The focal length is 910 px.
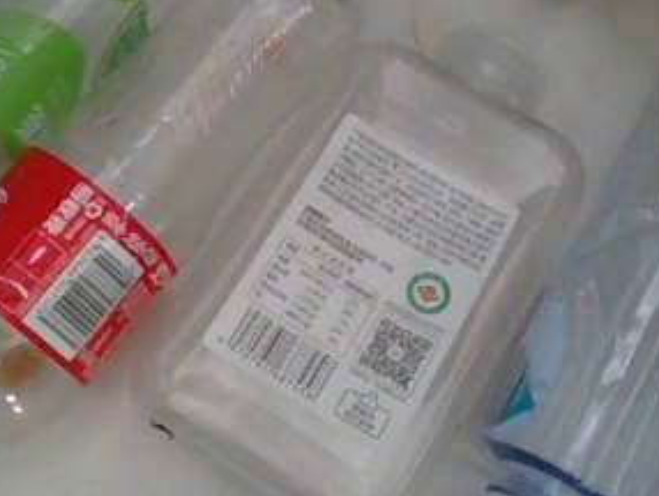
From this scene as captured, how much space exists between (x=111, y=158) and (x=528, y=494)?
0.500 feet

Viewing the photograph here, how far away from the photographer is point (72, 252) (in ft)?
0.807

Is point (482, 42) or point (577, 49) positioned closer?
point (482, 42)

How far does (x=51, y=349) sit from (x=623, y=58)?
0.777 feet

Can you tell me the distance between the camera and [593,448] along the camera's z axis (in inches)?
10.73

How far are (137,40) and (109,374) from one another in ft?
0.363

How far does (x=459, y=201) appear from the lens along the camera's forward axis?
276mm

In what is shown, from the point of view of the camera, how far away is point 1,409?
0.264 metres

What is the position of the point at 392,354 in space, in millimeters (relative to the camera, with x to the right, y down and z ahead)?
(17, 29, 259)

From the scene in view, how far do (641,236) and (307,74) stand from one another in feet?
0.385

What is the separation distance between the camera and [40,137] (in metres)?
0.269

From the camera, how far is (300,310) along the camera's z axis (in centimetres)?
26.0

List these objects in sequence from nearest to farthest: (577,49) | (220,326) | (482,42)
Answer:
(220,326) → (482,42) → (577,49)

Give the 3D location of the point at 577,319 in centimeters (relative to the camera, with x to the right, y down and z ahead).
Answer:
(7.5, 2.1, 29.4)

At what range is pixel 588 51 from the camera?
1.154 feet

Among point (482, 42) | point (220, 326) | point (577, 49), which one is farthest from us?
point (577, 49)

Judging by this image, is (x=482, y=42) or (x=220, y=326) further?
(x=482, y=42)

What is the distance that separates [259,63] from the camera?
0.955ft

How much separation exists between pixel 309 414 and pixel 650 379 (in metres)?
0.103

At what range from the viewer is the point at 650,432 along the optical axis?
27.7 cm

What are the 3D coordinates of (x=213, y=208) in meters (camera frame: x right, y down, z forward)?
(-0.036, -0.012, 0.279)

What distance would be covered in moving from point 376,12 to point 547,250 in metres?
0.119
